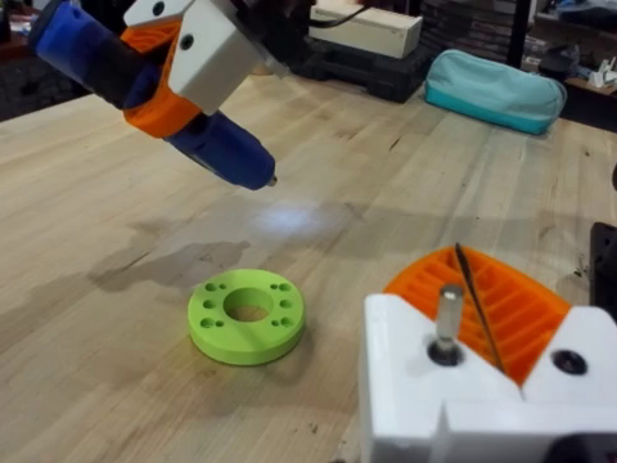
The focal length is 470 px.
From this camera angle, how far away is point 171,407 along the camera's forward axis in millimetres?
307

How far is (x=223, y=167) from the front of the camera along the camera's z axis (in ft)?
1.065

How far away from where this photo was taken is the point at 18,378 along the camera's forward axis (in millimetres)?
316

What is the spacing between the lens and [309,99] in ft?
2.575

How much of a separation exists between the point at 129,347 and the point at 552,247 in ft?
1.416

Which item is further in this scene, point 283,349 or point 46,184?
point 46,184

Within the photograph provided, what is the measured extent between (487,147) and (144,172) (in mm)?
496

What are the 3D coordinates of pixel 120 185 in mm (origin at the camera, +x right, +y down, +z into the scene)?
(-199, -48, 515)

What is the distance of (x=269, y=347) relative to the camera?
13.03 inches

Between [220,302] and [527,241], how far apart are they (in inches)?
13.59

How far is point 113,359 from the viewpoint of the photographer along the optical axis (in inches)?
13.11

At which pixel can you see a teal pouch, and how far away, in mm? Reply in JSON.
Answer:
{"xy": [495, 90], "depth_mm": 782}

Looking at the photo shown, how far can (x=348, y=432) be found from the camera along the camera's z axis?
30.1 centimetres

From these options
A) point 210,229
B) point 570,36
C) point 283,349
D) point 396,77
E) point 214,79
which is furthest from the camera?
point 570,36

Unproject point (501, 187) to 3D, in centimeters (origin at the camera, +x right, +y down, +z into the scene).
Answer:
(25.8, -5.9, 60.6)

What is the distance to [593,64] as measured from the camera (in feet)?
4.671

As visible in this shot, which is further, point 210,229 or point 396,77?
point 396,77

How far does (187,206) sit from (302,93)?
0.391 m
